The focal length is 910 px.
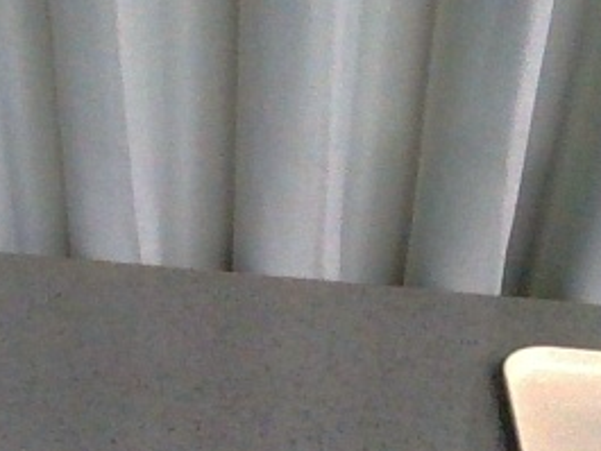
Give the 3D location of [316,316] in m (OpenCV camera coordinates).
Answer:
(0.011, 0.066, 0.660)

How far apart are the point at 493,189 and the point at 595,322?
12.5cm

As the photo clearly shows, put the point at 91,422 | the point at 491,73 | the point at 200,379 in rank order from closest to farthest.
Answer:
the point at 91,422 < the point at 200,379 < the point at 491,73

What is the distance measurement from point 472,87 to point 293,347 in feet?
0.672

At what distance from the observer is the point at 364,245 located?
2.346ft

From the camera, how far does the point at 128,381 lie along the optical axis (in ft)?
1.826

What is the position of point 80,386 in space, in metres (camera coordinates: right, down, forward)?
(-0.137, 0.100, 0.547)

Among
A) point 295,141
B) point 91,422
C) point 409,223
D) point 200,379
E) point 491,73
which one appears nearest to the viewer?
point 91,422

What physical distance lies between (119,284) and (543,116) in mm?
327

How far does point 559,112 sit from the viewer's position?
0.665 m

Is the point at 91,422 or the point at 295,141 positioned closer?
the point at 91,422

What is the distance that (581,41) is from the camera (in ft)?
2.097

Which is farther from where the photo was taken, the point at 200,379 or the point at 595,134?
the point at 595,134

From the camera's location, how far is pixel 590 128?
2.143ft

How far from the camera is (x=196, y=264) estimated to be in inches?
28.95

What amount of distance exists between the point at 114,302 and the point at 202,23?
0.207 meters

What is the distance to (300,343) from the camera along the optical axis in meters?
0.617

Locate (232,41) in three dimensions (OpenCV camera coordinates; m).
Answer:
(-0.049, -0.126, 0.650)

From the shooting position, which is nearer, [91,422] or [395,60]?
[91,422]

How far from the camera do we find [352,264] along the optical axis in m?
0.723

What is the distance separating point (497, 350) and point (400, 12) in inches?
9.24

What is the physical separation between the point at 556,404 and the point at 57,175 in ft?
1.323

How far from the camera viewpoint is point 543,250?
0.714 m
